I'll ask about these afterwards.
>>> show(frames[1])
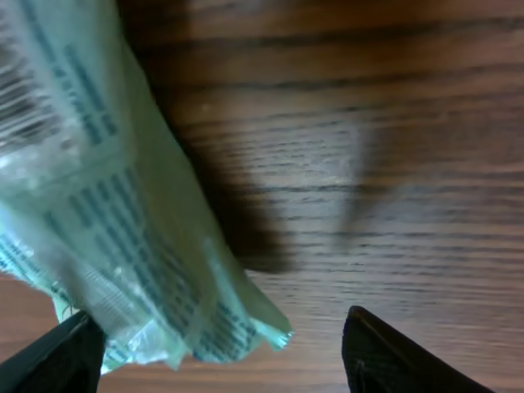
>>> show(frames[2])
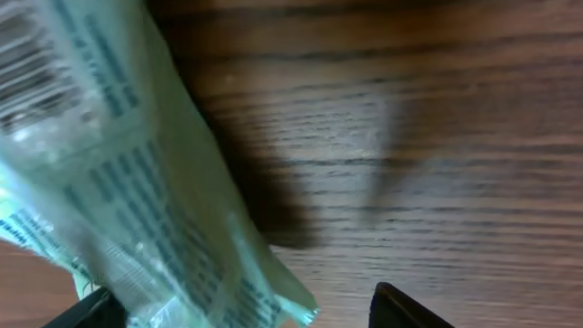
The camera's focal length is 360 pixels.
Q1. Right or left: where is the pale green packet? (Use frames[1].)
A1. left

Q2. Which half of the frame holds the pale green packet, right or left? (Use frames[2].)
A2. left

